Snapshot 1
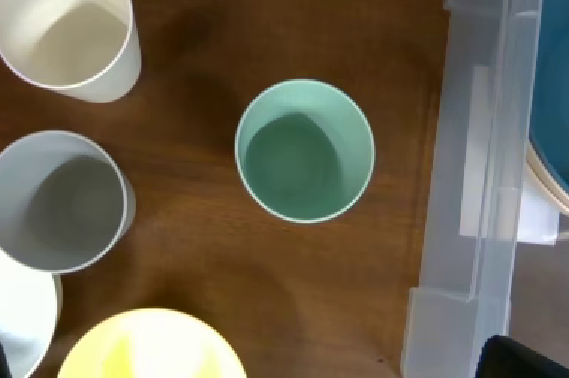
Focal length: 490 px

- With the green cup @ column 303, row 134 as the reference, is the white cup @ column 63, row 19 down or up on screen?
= up
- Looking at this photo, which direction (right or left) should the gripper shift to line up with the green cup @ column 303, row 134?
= right
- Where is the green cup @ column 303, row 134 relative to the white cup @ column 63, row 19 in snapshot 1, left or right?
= right
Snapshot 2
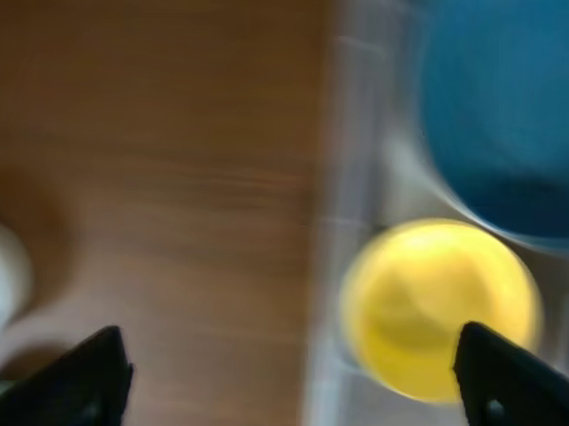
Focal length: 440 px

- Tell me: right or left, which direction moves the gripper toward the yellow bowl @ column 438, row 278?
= right
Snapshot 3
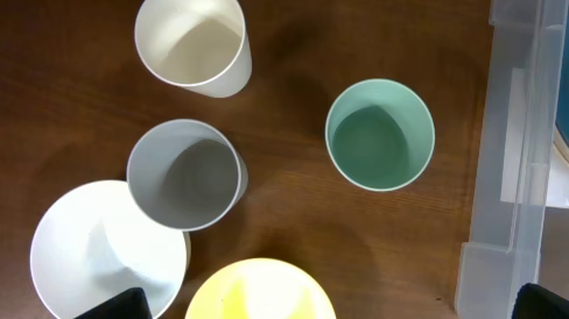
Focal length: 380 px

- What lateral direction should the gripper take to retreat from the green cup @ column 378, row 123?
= left
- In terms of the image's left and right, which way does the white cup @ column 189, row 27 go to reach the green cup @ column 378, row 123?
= right
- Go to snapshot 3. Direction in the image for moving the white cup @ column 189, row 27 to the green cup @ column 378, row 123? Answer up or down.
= down
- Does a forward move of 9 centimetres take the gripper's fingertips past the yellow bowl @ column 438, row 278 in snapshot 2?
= No.
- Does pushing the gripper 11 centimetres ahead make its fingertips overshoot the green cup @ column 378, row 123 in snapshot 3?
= No.
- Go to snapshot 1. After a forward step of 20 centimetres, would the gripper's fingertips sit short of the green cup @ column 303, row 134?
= Yes.
